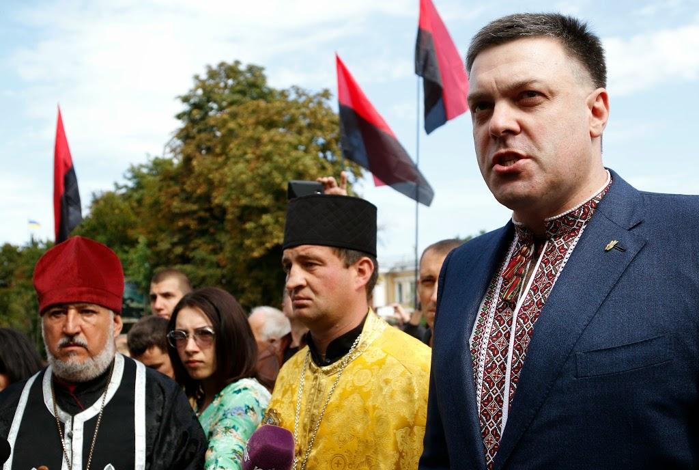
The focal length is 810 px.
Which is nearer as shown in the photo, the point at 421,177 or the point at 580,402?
the point at 580,402

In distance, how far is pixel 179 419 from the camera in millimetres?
3898

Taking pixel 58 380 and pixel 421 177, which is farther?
pixel 421 177

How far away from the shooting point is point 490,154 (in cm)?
211

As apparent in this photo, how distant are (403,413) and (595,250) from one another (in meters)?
1.57

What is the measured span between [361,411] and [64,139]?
22.4ft

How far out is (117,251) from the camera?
47656mm

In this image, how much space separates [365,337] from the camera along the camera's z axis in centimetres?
373

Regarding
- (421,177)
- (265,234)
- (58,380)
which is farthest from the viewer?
(265,234)

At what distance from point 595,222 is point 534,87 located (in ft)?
1.26

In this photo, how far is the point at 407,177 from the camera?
9414 millimetres

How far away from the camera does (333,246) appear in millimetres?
3773

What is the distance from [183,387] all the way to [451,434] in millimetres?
3163

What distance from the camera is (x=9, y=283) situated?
41594mm

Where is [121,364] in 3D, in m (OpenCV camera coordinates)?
(-1.14, 0.65, 4.07)

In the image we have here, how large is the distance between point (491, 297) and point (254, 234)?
1080 inches

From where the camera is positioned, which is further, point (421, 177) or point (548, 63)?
point (421, 177)

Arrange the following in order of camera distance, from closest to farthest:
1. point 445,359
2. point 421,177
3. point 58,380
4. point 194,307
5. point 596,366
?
1. point 596,366
2. point 445,359
3. point 58,380
4. point 194,307
5. point 421,177

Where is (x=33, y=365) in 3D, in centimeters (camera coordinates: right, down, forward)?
(-207, 85, 531)

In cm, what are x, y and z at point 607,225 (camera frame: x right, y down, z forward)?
(66, -2, 207)

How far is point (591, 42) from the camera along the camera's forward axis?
2162mm

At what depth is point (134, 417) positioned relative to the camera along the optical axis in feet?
12.7

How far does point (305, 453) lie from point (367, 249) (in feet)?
3.28
